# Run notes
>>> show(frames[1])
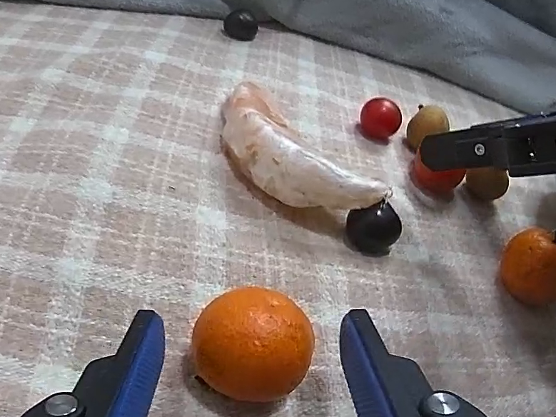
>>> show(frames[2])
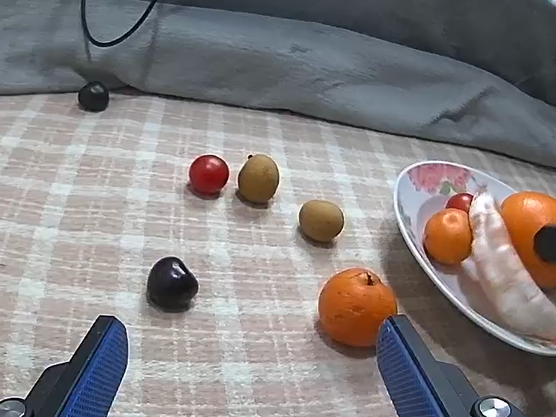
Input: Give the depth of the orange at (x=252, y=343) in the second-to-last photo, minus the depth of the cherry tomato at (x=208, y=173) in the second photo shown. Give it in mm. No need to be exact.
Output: -156 mm
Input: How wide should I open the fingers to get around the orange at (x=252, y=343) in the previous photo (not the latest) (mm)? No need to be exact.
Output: ~35 mm
